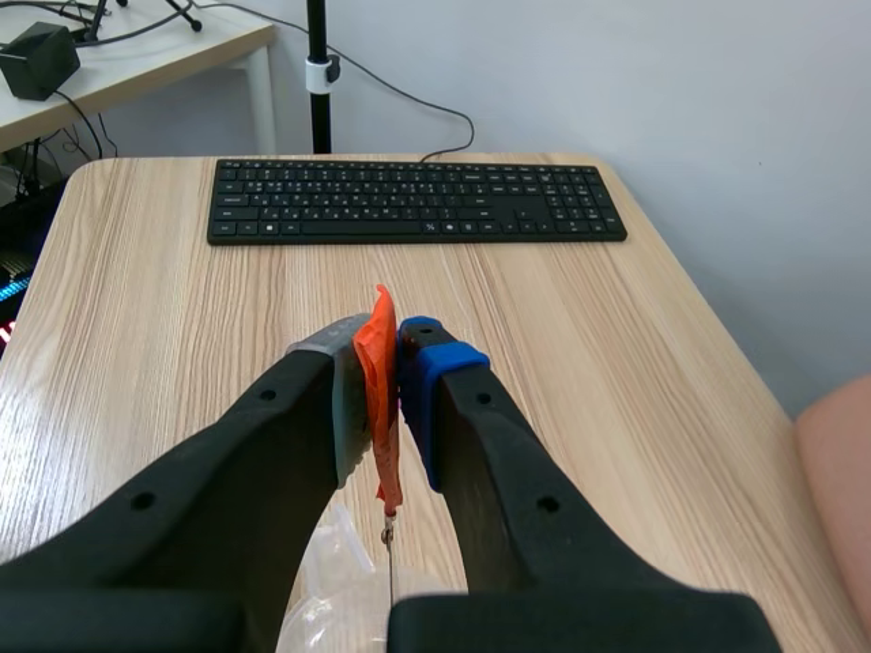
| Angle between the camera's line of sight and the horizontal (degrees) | 50 degrees |
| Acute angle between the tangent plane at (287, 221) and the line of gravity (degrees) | 86 degrees |
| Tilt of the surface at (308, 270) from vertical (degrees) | 90 degrees |
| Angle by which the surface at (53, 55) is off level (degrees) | 87 degrees |
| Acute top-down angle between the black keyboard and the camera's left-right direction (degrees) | 8 degrees |
